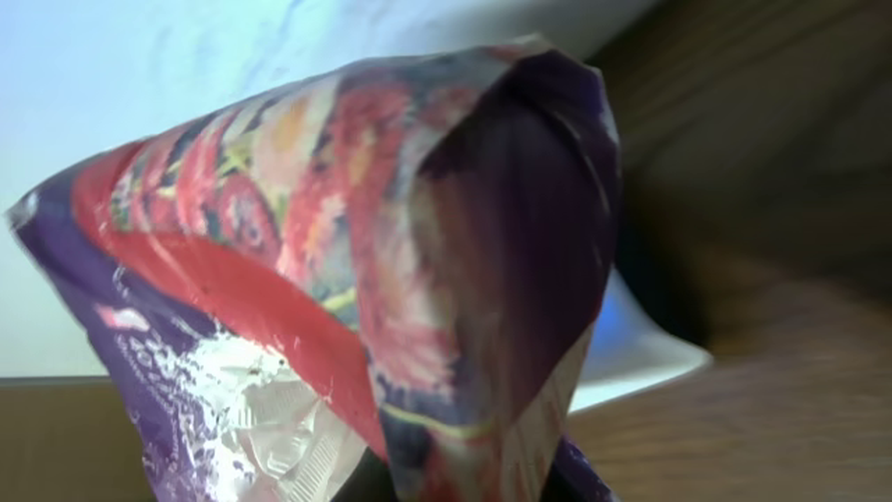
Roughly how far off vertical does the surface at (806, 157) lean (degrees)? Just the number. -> 90
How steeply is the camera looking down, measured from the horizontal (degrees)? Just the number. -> 38
